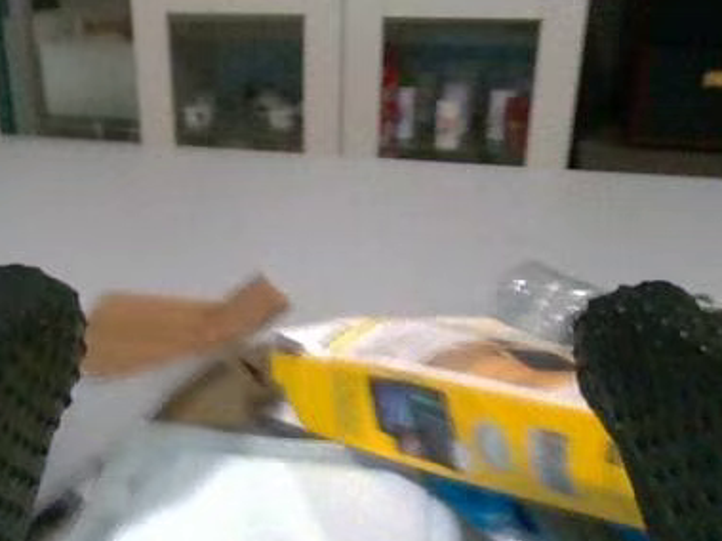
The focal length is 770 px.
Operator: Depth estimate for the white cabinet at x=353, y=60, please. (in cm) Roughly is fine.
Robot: 121 cm, roughly.
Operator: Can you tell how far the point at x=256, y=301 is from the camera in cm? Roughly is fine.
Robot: About 36 cm.
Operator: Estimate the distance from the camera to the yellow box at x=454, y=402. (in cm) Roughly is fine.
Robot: Looks like 23 cm.
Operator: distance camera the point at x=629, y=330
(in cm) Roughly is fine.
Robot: The camera is 9 cm from the point at x=629, y=330.
